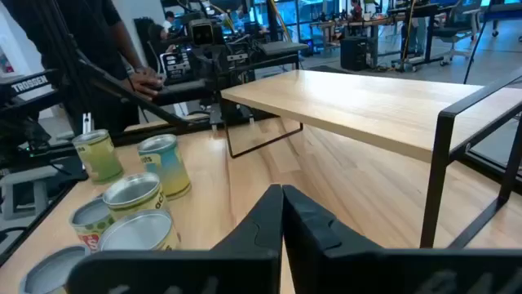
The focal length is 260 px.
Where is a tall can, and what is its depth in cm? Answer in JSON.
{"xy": [133, 195], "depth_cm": 31.0}
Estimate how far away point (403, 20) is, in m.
3.397
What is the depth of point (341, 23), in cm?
363.9
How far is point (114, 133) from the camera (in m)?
0.779
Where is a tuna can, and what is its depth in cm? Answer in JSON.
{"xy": [143, 231], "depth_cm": 24.1}
